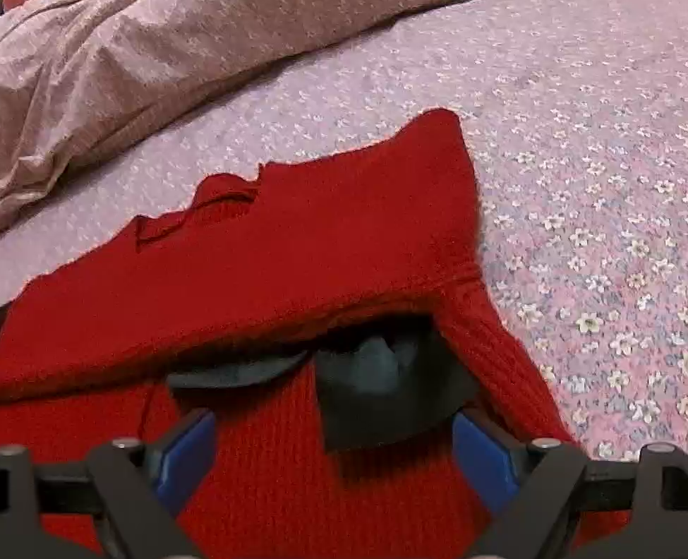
the spot at pixel x=518, y=29 depth from viewpoint	47.7cm
the spot at pixel x=380, y=445 camera distance	19.0cm
depth reading for the spot at pixel x=415, y=159	31.1cm
distance camera to the spot at pixel x=468, y=370	20.0cm
